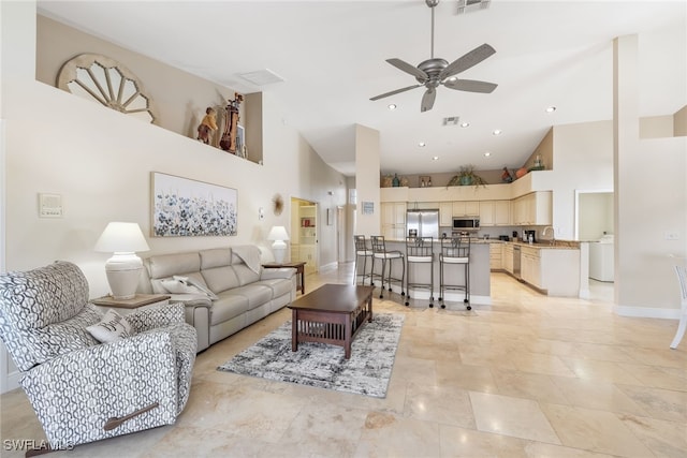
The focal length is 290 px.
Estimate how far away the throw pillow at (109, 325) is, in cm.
192.3
